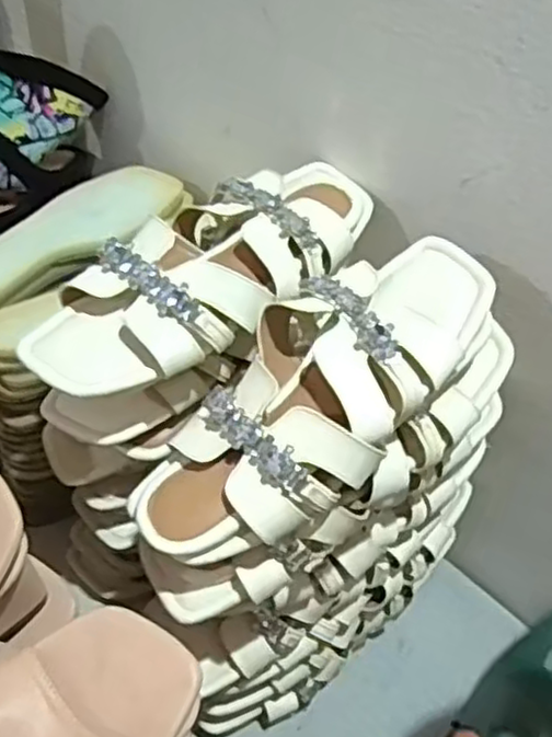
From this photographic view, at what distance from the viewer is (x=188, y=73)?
0.630m

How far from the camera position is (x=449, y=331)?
44.7 centimetres

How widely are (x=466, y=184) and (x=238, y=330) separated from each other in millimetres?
167

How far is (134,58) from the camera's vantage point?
675 millimetres

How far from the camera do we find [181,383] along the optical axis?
1.556 feet

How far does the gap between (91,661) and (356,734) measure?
303mm

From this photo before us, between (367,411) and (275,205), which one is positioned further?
(275,205)

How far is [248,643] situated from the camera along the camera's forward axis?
1.623 feet

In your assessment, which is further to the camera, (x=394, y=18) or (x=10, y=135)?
(x=10, y=135)

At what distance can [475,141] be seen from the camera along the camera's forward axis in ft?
1.580

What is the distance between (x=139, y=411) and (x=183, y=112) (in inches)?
11.72

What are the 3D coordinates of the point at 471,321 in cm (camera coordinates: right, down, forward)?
(10.9, -2.6, 45.2)

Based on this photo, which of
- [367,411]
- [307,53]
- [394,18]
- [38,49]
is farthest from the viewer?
[38,49]

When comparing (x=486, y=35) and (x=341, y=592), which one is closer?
(x=486, y=35)

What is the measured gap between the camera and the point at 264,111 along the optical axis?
1.929 ft

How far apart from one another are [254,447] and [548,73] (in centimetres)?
24.9

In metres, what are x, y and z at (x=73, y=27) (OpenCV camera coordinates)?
(-0.180, -0.299, 0.706)

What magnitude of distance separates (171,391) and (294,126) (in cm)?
22.2

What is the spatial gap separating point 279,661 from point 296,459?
0.191 meters

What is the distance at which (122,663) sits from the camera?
0.350 meters

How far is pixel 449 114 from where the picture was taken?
485 millimetres

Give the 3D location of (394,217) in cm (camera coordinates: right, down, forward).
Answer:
(8.0, -10.2, 55.0)

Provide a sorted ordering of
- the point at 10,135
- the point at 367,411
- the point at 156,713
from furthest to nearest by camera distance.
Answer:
1. the point at 10,135
2. the point at 367,411
3. the point at 156,713
